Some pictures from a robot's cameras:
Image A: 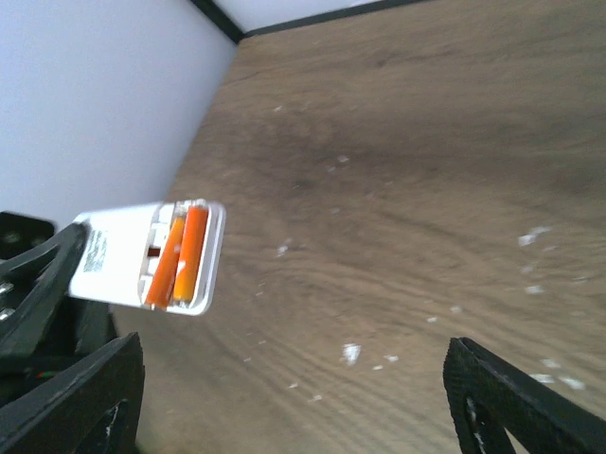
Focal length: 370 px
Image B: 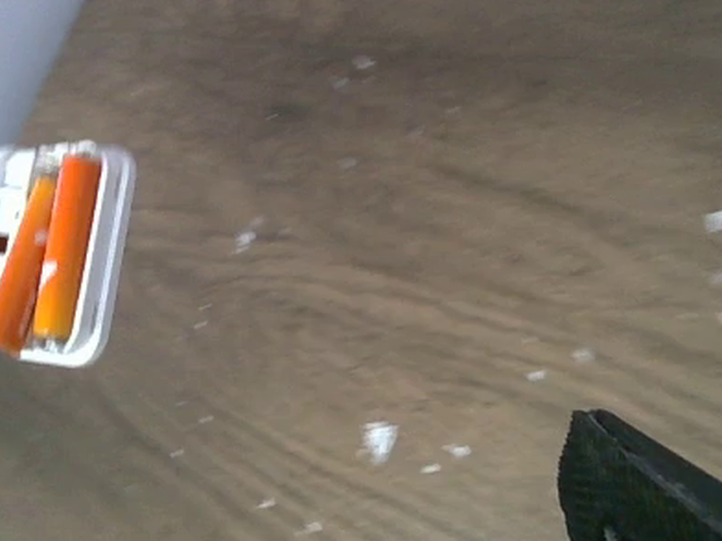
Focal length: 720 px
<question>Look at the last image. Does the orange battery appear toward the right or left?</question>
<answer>Left</answer>
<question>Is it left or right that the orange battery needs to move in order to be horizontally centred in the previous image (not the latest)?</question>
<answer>Right</answer>
